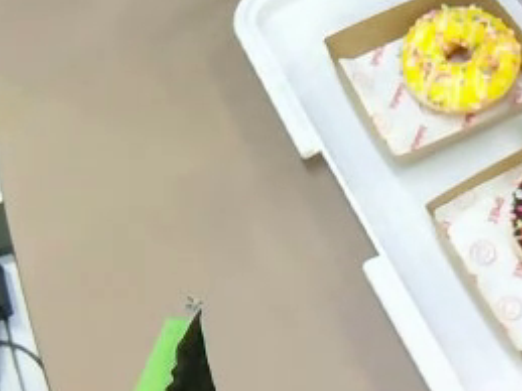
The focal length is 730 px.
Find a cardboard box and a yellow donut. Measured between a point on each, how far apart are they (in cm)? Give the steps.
Cardboard box: pixel (363, 49), depth ≈ 60.4 cm
Yellow donut: pixel (462, 55), depth ≈ 56.7 cm
Difference across the image ≈ 7.8 cm
Depth difference = 60.4 - 56.7 = 3.7 cm
Distance = √(difference across the image² + depth difference²) = √(7.8² + 3.7²) = 8.6 cm
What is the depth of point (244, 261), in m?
0.531
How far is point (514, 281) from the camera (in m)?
0.491
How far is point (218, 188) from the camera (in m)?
0.565
